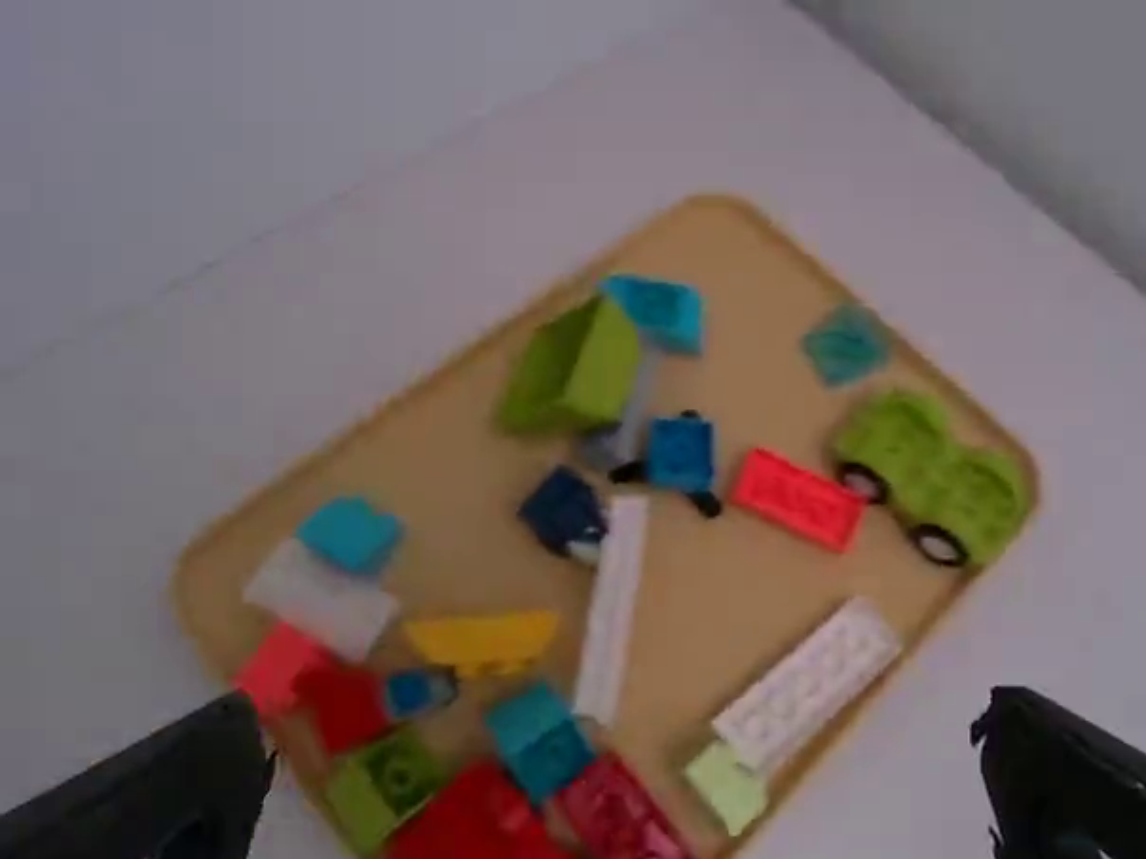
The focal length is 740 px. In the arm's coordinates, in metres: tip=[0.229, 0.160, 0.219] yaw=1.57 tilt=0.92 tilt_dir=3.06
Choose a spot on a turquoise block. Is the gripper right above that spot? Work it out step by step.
Turquoise block: at (655, 310)
Going straight down, the gripper lands at: (566, 799)
Offset right in the image ~ 0.040 m
Offset up in the image ~ 0.241 m
Image right, in the arm's axes = (cos(yaw), sin(yaw)) = (cos(1.57), sin(1.57)) = (0.001, 1.000)
Image up, in the arm's axes = (-sin(yaw), cos(yaw)) = (-1.000, 0.001)
Move = offset right * image right + offset up * image up = 0.040 * (0.001, 1.000) + 0.241 * (-1.000, 0.001) = (-0.241, 0.040) m
New position = tip + move = (0.229, 0.160) + (-0.241, 0.040) = (-0.012, 0.200) m
Distance to move = sqrt((-0.241)**2 + 0.040**2) = 0.244 m
Lined up (within 0.02 m)? 0.244 >= 0.02, so no
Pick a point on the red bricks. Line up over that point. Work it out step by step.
Red bricks: at (484, 844)
Going straight down, the gripper lands at: (566, 799)
Offset right in the image ~ -0.031 m
Offset up in the image ~ -0.017 m
Image right, in the arm's axes = (cos(yaw), sin(yaw)) = (cos(1.57), sin(1.57)) = (0.001, 1.000)
Image up, in the arm's axes = (-sin(yaw), cos(yaw)) = (-1.000, 0.001)
Move = offset right * image right + offset up * image up = -0.031 * (0.001, 1.000) + (-0.017) * (-1.000, 0.001) = (0.017, -0.031) m
New position = tip + move = (0.229, 0.160) + (0.017, -0.031) = (0.246, 0.129) m
Distance to move = sqrt(0.017**2 + (-0.031)**2) = 0.035 m
Already lined up (within 0.02 m)? 0.035 >= 0.02, so no
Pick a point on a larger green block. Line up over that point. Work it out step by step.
Larger green block: at (575, 366)
Going straight down, the gripper lands at: (566, 799)
Offset right in the image ~ -0.003 m
Offset up in the image ~ 0.189 m
Image right, in the arm's axes = (cos(yaw), sin(yaw)) = (cos(1.57), sin(1.57)) = (0.001, 1.000)
Image up, in the arm's axes = (-sin(yaw), cos(yaw)) = (-1.000, 0.001)
Move = offset right * image right + offset up * image up = -0.003 * (0.001, 1.000) + 0.189 * (-1.000, 0.001) = (-0.189, -0.003) m
New position = tip + move = (0.229, 0.160) + (-0.189, -0.003) = (0.040, 0.157) m
Distance to move = sqrt((-0.189)**2 + (-0.003)**2) = 0.189 m
Already lined up (within 0.02 m)? 0.189 >= 0.02, so no
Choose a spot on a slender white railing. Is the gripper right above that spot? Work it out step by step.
Slender white railing: at (611, 607)
Going straight down, the gripper lands at: (566, 799)
Offset right in the image ~ 0.016 m
Offset up in the image ~ 0.074 m
Image right, in the arm's axes = (cos(yaw), sin(yaw)) = (cos(1.57), sin(1.57)) = (0.001, 1.000)
Image up, in the arm's axes = (-sin(yaw), cos(yaw)) = (-1.000, 0.001)
Move = offset right * image right + offset up * image up = 0.016 * (0.001, 1.000) + 0.074 * (-1.000, 0.001) = (-0.074, 0.016) m
New position = tip + move = (0.229, 0.160) + (-0.074, 0.016) = (0.155, 0.176) m
Distance to move = sqrt((-0.074)**2 + 0.016**2) = 0.076 m
Lined up (within 0.02 m)? 0.076 >= 0.02, so no
